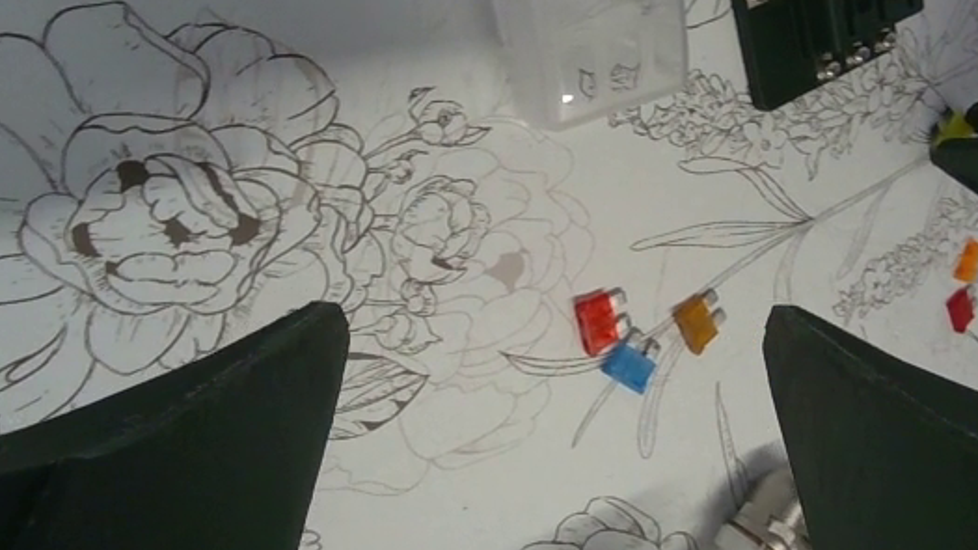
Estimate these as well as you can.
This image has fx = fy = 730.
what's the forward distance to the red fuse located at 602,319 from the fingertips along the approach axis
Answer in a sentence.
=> It's 5.2 cm.
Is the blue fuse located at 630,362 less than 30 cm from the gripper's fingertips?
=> Yes
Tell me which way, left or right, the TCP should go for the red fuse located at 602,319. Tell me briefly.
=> Confirmed: right.
